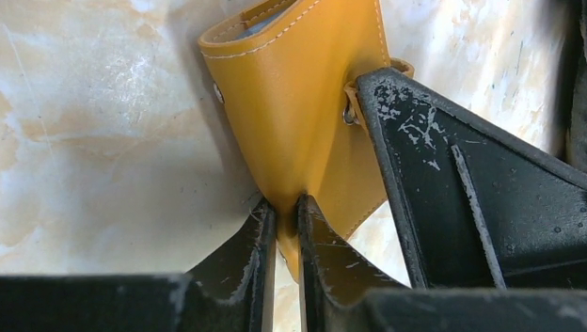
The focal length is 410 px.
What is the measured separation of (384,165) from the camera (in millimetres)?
132

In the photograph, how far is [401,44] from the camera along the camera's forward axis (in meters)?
0.181

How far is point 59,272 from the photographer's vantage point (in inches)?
4.20

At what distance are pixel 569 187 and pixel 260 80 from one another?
0.314 ft

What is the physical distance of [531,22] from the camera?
0.280 meters

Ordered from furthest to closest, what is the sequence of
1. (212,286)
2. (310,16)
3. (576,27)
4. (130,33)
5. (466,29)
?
1. (576,27)
2. (466,29)
3. (310,16)
4. (130,33)
5. (212,286)

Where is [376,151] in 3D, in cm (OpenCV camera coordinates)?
(2.7, -0.5, 13.4)

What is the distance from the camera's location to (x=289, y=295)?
0.600 ft

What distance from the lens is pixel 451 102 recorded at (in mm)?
128

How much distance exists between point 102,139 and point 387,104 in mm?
87

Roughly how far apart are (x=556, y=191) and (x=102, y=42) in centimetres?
13.2

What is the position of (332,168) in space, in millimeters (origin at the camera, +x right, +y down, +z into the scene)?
(15, 1, 154)

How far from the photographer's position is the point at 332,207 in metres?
0.161

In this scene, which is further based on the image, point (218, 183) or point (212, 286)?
point (218, 183)

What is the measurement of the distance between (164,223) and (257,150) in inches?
1.43

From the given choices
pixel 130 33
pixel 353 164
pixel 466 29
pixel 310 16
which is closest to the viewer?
pixel 130 33

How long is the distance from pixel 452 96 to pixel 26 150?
0.211 metres

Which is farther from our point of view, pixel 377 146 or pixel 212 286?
pixel 377 146

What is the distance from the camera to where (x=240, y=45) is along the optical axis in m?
0.107

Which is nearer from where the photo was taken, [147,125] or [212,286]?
[212,286]

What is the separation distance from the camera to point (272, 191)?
0.139m

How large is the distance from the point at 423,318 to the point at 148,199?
0.316 feet

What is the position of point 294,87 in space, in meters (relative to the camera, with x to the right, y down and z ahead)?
(0.000, -0.024, 0.124)
